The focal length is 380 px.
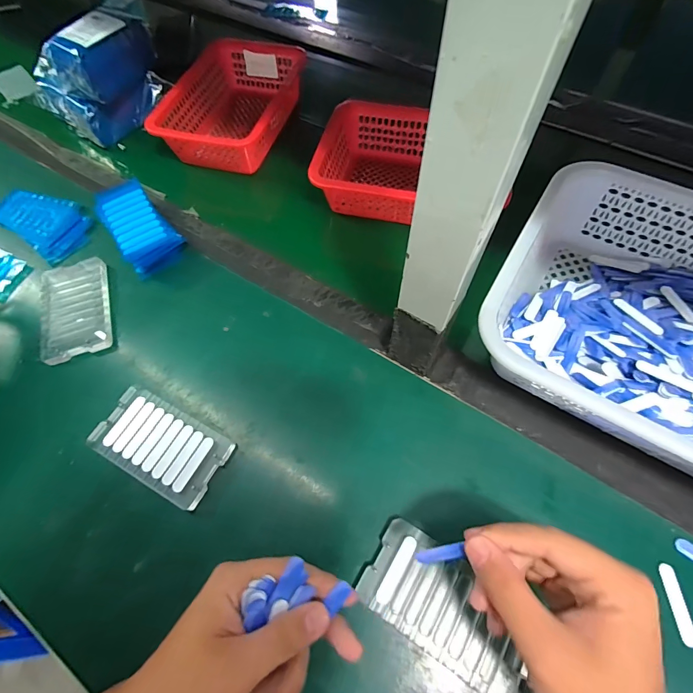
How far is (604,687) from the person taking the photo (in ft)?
0.59

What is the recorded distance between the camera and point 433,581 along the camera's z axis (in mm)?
290

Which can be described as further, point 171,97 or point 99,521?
point 171,97

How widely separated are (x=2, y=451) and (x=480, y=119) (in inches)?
19.30

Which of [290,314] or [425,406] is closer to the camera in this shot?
[425,406]

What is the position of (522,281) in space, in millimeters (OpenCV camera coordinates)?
(195, -72, 424)

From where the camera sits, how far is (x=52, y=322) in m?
0.42

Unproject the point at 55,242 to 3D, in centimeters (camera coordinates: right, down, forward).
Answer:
(-36.6, -13.1, 48.1)

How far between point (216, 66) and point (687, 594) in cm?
82.6

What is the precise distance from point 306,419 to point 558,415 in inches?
9.19

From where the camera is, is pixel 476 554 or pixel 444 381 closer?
pixel 476 554

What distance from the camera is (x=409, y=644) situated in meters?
0.28

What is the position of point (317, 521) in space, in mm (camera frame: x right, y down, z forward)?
(-25, 153, 333)

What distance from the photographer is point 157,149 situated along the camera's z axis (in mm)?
554

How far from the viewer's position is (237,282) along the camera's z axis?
1.450 ft

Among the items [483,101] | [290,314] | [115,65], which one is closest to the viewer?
[483,101]

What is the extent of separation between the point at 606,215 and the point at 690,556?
1.076ft

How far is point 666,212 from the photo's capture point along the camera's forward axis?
38.4cm

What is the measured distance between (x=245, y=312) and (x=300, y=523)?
0.734 feet

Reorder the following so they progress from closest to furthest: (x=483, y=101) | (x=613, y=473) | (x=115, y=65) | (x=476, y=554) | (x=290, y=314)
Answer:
(x=483, y=101)
(x=476, y=554)
(x=613, y=473)
(x=290, y=314)
(x=115, y=65)

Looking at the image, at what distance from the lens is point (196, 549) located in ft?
1.05

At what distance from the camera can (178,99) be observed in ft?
1.75

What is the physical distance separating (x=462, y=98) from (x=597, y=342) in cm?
30.3
